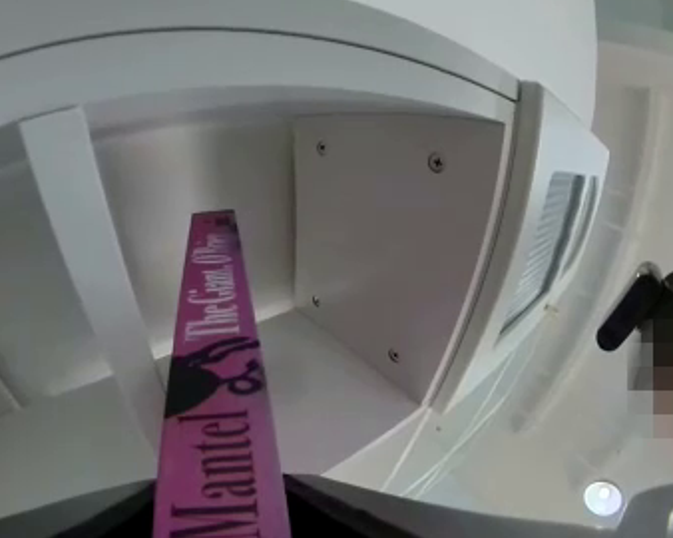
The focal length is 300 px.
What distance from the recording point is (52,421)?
0.20 m

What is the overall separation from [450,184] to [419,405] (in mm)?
207

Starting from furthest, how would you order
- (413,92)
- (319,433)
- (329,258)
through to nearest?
(329,258), (319,433), (413,92)

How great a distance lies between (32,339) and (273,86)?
336 millimetres

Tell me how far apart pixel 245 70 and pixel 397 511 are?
123 mm

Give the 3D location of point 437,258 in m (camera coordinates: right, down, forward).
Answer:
(0.080, -0.010, 0.256)

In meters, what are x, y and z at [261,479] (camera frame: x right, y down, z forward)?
(-0.015, 0.052, 0.062)

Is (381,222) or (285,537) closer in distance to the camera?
(285,537)

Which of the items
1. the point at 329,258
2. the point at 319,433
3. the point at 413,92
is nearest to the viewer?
the point at 413,92

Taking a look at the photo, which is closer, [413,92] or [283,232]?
[413,92]

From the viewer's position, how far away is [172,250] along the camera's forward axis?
0.970ft

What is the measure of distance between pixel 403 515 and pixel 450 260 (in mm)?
207

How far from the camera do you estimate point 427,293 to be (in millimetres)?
271

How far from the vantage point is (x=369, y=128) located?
0.27 m

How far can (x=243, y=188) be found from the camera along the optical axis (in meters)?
0.33

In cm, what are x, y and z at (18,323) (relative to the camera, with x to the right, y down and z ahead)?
(-31.1, 4.1, 18.6)

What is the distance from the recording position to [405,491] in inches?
22.23

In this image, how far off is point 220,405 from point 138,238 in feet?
0.86

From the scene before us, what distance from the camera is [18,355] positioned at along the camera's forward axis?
7.45 inches

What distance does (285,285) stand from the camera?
16.52 inches

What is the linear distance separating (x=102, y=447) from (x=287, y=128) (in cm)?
40.0

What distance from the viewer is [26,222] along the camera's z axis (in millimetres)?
179

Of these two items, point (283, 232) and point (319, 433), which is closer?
point (319, 433)
